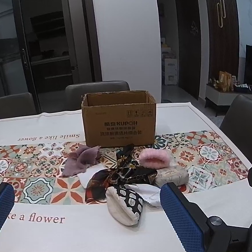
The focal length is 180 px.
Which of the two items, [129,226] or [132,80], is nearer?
[129,226]

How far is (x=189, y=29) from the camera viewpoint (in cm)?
289.8

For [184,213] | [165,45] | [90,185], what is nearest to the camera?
[184,213]

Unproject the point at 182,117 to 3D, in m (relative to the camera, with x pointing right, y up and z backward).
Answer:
(0.269, 0.043, -0.804)

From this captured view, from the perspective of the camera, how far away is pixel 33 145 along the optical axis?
0.611 m

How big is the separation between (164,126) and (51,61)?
3.251 m

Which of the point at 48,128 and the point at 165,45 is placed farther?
the point at 165,45

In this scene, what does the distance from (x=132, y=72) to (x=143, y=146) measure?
120.3 centimetres

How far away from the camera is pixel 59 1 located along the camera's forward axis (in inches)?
109.37

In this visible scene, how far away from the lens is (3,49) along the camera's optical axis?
55.48 inches

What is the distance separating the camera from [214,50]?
7.750 ft

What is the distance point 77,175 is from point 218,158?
1.505 ft

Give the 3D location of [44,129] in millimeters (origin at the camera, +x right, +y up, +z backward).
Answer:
(-357, -13, -719)

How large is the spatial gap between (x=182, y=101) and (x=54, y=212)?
2.983 meters

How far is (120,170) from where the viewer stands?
446 millimetres

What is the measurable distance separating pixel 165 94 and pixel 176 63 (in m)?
0.918

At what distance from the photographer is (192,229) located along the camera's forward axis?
0.073m

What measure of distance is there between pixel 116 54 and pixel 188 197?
143.7 cm

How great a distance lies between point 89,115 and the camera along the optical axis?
531 mm

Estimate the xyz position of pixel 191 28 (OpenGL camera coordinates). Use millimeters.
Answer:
(1322, 1811, -2821)

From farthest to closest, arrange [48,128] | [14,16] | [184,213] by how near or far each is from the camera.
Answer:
1. [14,16]
2. [48,128]
3. [184,213]

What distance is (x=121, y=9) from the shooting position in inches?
53.46
